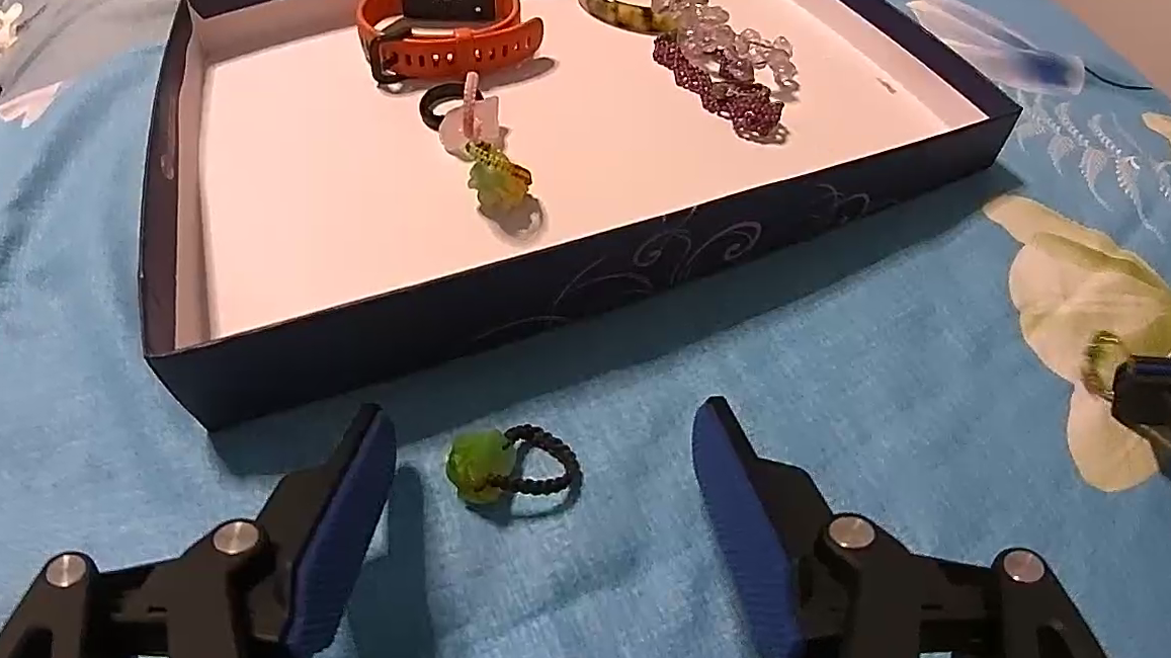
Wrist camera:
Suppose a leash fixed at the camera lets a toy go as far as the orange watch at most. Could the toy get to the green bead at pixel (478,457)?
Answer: yes
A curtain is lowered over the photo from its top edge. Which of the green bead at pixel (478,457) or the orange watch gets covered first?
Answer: the orange watch
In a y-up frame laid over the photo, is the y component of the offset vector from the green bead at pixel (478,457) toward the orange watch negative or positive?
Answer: positive
